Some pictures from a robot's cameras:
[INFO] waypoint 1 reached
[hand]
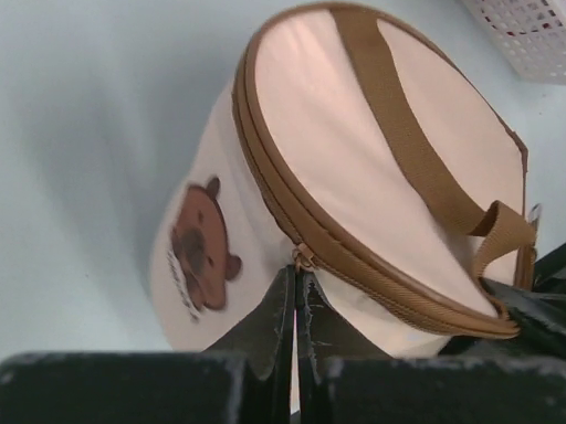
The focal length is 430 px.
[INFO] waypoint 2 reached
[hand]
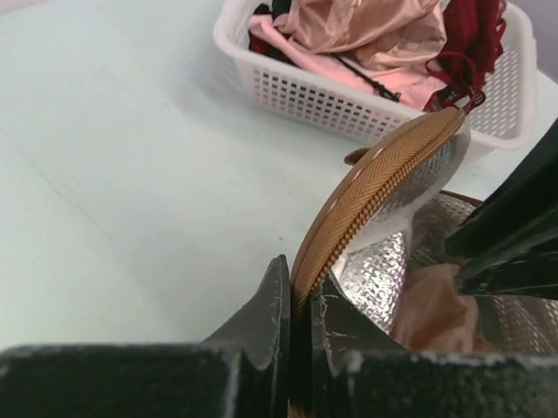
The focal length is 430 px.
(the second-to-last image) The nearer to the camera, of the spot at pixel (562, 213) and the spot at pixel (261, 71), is the spot at pixel (261, 71).
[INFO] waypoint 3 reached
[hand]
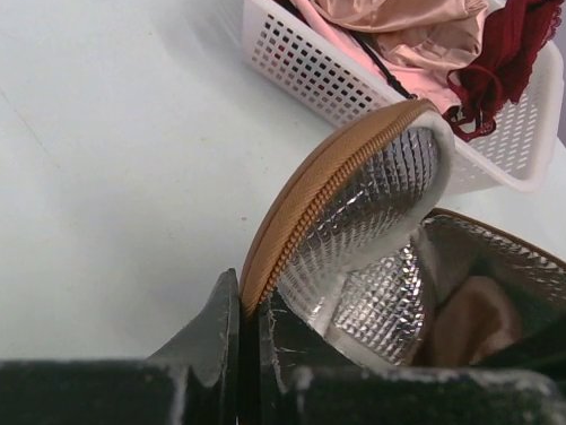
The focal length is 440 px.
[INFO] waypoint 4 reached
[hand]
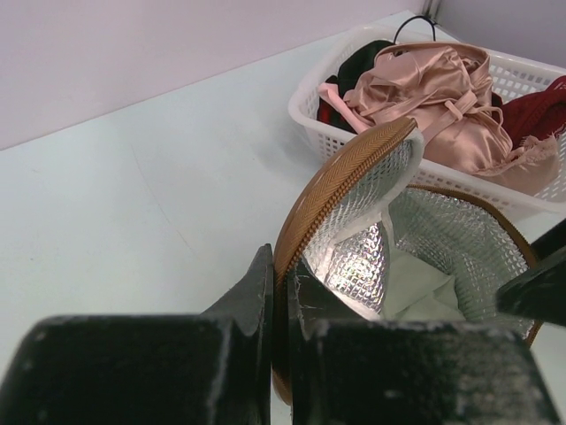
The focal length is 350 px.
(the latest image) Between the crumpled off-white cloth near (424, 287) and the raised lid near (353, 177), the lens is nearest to the raised lid.
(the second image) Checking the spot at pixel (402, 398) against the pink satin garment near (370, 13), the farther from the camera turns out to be the pink satin garment near (370, 13).
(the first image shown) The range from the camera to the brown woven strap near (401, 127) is 193 mm.
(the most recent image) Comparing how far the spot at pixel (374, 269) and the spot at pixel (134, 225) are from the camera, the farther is the spot at pixel (134, 225).
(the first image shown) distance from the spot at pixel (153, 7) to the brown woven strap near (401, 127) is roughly 212 mm
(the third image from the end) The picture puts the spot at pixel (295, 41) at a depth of 492 mm.
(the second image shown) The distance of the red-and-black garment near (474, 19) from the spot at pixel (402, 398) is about 514 mm.
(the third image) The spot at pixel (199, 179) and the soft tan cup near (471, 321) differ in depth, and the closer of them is the soft tan cup near (471, 321).
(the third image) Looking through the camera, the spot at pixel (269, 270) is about 112 mm away.
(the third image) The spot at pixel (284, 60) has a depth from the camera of 443 mm.
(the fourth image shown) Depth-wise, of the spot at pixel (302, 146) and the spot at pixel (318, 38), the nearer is the spot at pixel (302, 146).
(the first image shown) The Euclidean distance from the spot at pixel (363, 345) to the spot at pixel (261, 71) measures 122 mm.
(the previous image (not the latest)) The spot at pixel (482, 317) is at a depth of 252 mm.
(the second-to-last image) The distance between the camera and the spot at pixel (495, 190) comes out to 563 mm.
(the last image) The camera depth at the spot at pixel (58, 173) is 527 mm.
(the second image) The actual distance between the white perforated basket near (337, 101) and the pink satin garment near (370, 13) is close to 107 mm.
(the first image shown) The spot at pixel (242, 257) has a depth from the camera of 188 mm.
